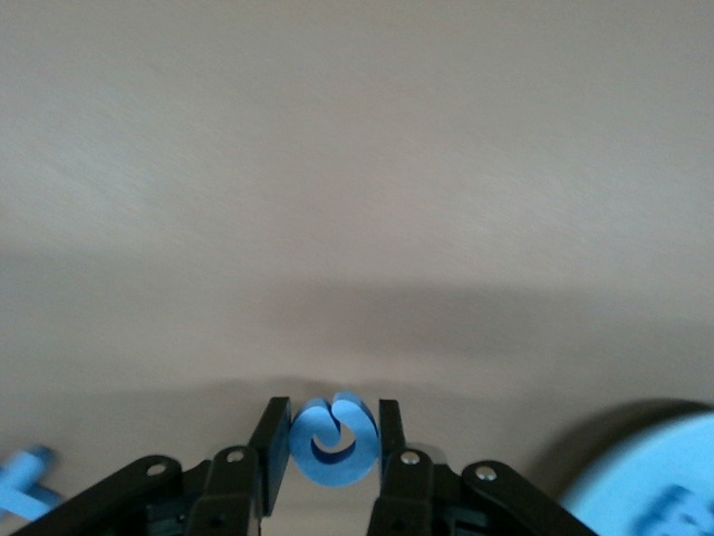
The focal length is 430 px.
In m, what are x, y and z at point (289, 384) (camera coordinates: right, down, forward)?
(-0.031, 0.050, 0.192)

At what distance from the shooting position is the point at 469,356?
0.202 m

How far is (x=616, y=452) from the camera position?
21.0 centimetres

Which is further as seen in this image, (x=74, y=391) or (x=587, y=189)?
(x=587, y=189)

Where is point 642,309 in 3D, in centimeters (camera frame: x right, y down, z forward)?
(14.0, 1.8, 21.3)

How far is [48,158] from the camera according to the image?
173 mm

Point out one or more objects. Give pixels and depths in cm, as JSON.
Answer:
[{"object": "curled blue letter", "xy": [331, 442], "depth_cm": 15.0}]

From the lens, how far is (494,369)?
0.204m

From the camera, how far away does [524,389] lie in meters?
0.207

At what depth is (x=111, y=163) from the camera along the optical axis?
0.578 feet

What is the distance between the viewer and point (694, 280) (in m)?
0.216

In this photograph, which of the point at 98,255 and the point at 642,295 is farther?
the point at 642,295

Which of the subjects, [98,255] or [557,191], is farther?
[557,191]

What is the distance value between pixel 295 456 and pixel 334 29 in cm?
17.2

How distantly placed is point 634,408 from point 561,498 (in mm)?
58

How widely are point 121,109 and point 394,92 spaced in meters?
0.114

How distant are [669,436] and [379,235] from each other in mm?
167

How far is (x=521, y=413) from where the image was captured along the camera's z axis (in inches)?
8.16
